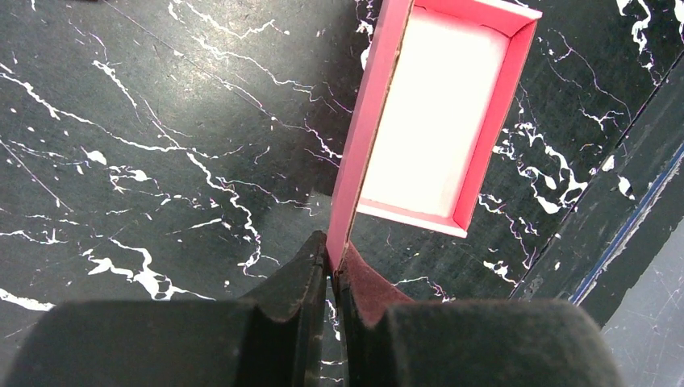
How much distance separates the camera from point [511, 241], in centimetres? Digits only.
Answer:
27.5
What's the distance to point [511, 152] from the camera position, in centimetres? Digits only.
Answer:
25.4
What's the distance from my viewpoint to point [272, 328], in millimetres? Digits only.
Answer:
43
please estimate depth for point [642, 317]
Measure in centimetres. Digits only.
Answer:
34.4
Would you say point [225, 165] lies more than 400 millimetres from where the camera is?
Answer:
no
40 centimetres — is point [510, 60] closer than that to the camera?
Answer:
yes
